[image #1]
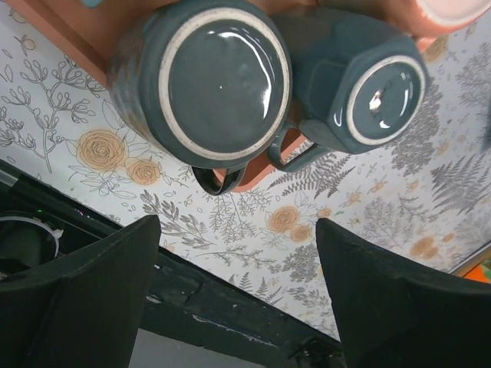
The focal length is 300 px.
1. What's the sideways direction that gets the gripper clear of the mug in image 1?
Left.
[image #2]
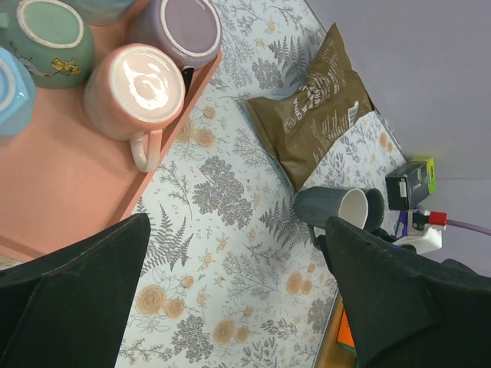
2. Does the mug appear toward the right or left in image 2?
Left.
